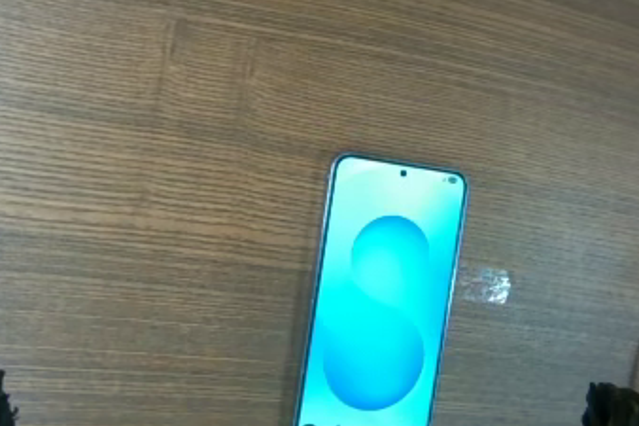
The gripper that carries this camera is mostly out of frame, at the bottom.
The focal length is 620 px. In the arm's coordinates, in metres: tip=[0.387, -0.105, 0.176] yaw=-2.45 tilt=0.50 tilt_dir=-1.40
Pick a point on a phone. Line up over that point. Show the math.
Phone: pixel (394, 203)
Going straight down, the gripper lands at: (198, 260)
Gap right in the image ≈ 0.092 m
Gap up in the image ≈ 0.026 m
Image right, in the arm's axes = (cos(yaw), sin(yaw)) = (cos(-2.45), sin(-2.45)) = (-0.770, -0.638)
Image up, in the arm's axes = (-sin(yaw), cos(yaw)) = (0.638, -0.770)
Move = gap right * image right + gap up * image up = 0.092 * (-0.770, -0.638) + 0.026 * (0.638, -0.770) = (-0.054, -0.079) m
Target = tip + move = (0.387, -0.105) + (-0.054, -0.079) = (0.333, -0.184) m
Distance to move = sqrt((-0.054)^2 + (-0.079)^2) = 0.096 m
Lined up already (within 0.02 m)? 0.096 >= 0.02, so no
